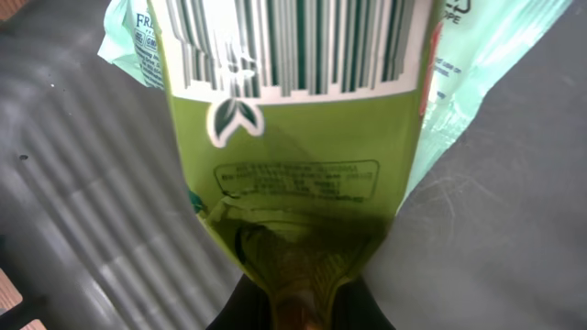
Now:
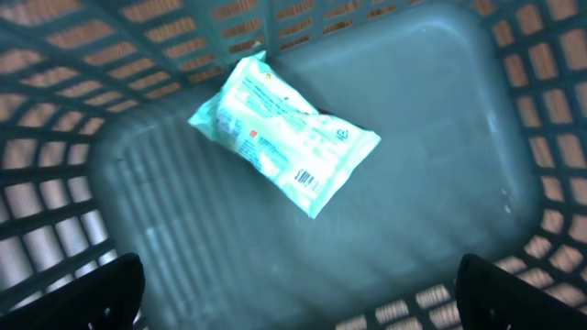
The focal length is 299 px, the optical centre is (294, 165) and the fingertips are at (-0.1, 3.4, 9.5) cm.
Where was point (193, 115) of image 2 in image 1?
[103, 38]
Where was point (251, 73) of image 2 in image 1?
out of view
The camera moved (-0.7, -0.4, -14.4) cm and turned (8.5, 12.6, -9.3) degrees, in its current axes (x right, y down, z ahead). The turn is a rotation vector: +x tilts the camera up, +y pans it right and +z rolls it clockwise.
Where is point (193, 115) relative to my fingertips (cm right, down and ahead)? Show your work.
Same point in image 1: (103, 38)
Lens distortion: small
Without the rotation = (103, 38) rotated by (-8.5, -12.6, 9.3) degrees = (35, 33)
Shift in x = 35 - 193 = -158 px
Pixels from centre = 35 - 294 = -259 px
Depth = (focal length × move right - pixels from centre × move ahead) / shift = (299 × (-0.7) - (-259) × (-14.4)) / (-158) = (-209.3 - 3729.6) / (-158) = -3938.9 / (-158) = 24.9 cm
Right of the camera = (x - centre x) × depth / focal length = (193 - 294) × 24.9 / 299 = -8.4 cm
Down from the camera = (y - centre y) × depth / focal length = (115 - 165) × 24.9 / 299 = -4.2 cm
Offset = (right, down, depth) - fingertips = (-8.4, -4.2, 24.9) - (-0.1, 3.4, 9.5) = (-8.3, -7.6, 15.4) cm
Between the fingers? no
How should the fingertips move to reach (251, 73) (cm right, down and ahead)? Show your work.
Same point in image 1: out of view, so can't triangulate
Estimated depth ≈ 23.0 cm
Right of the camera = (x - centre x) × depth / focal length = (251 - 294) × 23.0 / 299 = -3.3 cm
Down from the camera = (y - centre y) × depth / focal length = (73 - 165) × 23.0 / 299 = -7.1 cm
Offset = (right, down, depth) - fingertips = (-3.3, -7.1, 23.0) - (-0.1, 3.4, 9.5) = (-3.2, -10.5, 13.5) cm
Between the fingers? no
